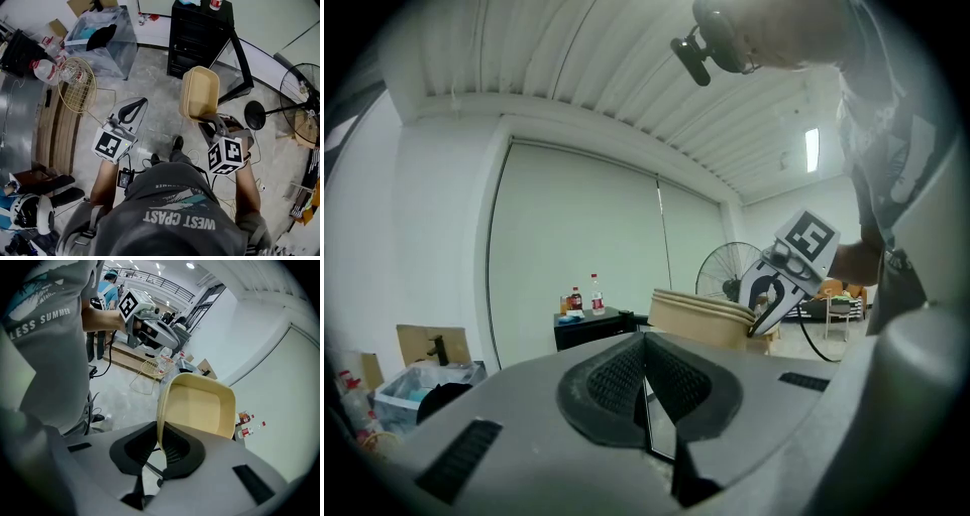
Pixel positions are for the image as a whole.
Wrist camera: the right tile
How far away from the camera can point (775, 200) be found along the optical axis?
9.413 feet

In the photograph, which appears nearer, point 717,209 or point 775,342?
point 775,342

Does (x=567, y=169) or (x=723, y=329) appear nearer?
(x=723, y=329)

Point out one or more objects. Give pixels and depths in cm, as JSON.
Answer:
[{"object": "container", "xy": [704, 316], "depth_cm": 18.7}]

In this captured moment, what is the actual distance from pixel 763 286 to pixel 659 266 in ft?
4.908

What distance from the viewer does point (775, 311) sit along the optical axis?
0.168 meters

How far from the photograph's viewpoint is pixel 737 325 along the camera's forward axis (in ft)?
0.556

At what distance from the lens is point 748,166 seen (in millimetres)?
2258

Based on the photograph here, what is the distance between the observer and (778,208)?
9.312ft

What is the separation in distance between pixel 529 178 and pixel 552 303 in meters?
1.088

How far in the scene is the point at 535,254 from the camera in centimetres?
102.8

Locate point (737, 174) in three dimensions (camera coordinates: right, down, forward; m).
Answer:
(1.760, -1.638, 2.490)

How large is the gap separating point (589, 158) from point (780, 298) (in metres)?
1.871

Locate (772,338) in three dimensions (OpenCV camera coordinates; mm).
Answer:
(1411, 919, 1297)

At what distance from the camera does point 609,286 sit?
4.375ft

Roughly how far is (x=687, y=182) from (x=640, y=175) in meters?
0.892

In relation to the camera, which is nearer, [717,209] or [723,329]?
[723,329]

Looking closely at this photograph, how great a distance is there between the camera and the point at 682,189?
2.293 metres
